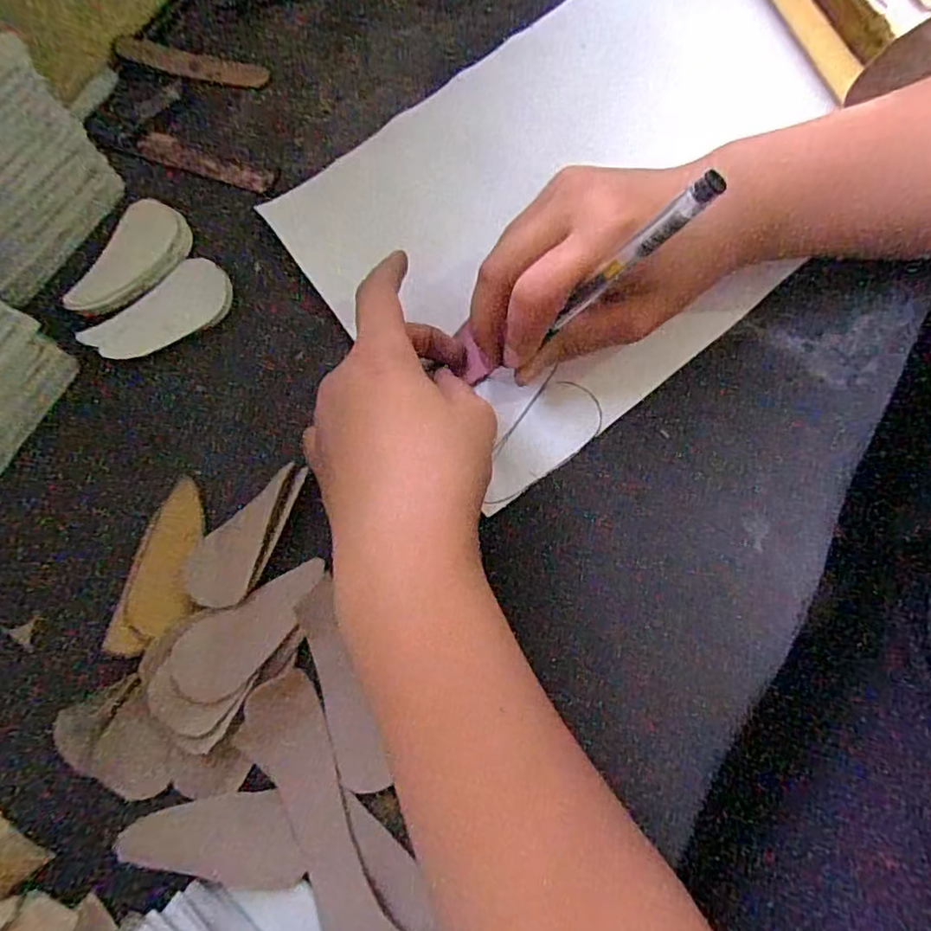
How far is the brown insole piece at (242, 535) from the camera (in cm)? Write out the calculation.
Opposite edges: (187, 594), (307, 473)
Actual size ≈ 7.7 cm
Size in the image = √((307 - 187)² + (594 - 473)²) = 170 px
Focal length ≈ 610 px
Depth = focal length · actual size / size in the image = 610 · 7.7 / 170 = 27.6 cm
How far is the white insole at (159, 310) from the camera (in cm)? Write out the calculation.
Opposite edges: (103, 358), (227, 274)
Actual size ≈ 7.4 cm
Size in the image = √((227 - 103)² + (358 - 274)²) = 150 px
Depth = focal length · actual size / size in the image = 610 · 7.4 / 150 = 30.1 cm
